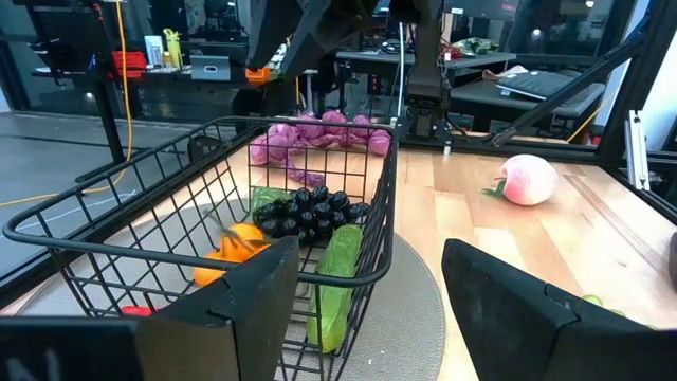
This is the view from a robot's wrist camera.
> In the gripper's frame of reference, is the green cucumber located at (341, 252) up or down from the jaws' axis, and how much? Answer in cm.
11.9 centimetres down
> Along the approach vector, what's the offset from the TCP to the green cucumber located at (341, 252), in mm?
about 207 millimetres
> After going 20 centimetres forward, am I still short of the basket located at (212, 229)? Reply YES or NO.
YES
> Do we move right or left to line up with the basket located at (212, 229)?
left
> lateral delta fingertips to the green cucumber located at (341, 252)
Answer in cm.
1.1 centimetres to the left
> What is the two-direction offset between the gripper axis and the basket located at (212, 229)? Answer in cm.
18.1 centimetres to the left / 14.4 centimetres down
